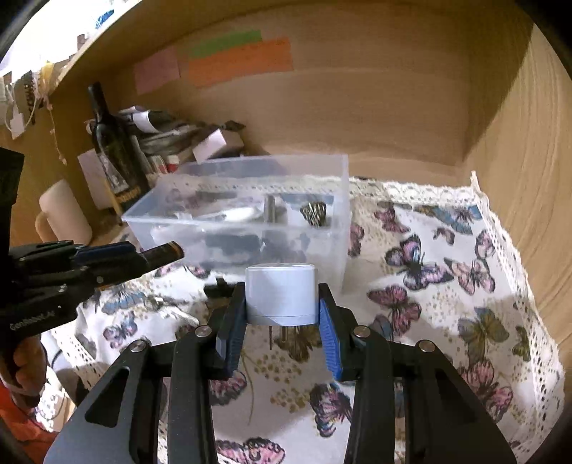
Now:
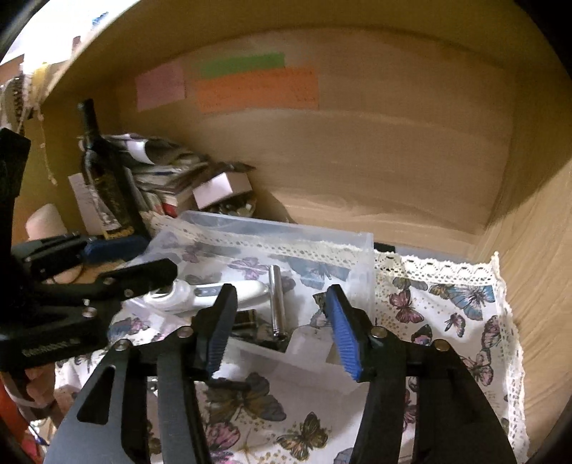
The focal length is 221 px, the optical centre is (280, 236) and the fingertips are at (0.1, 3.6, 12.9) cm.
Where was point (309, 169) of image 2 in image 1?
[291, 120]
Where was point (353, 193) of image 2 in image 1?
[332, 137]
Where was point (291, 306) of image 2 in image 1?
[283, 226]
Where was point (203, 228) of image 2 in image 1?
[202, 177]
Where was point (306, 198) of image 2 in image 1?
[291, 146]
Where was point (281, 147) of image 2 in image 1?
[265, 105]
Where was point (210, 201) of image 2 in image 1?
[208, 155]
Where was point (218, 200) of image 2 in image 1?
[215, 154]
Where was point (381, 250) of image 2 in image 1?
[363, 179]
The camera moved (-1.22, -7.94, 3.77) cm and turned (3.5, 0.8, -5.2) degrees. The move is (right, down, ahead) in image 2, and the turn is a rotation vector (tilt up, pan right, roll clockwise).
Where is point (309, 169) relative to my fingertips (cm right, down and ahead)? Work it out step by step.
Same point in image 1: (291, 120)
Lens distortion: too large to triangulate
Depth ≈ 33.6 cm
Right of the camera ≈ 4.5 cm
Down from the camera ≈ -10.7 cm
Offset = (right, down, depth) - fingertips = (4.5, -10.7, 33.6) - (0.1, 3.6, 12.9) = (4.4, -14.3, 20.7) cm
Is that point where the fingertips would close? no
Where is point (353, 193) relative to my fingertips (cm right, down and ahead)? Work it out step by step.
Same point in image 1: (332, 137)
Lens distortion: too large to triangulate
Depth ≈ 33.4 cm
Right of the camera ≈ 11.6 cm
Down from the camera ≈ -6.9 cm
Offset = (right, down, depth) - fingertips = (11.6, -6.9, 33.4) - (0.1, 3.6, 12.9) = (11.5, -10.5, 20.5) cm
Is that point where the fingertips would close? no
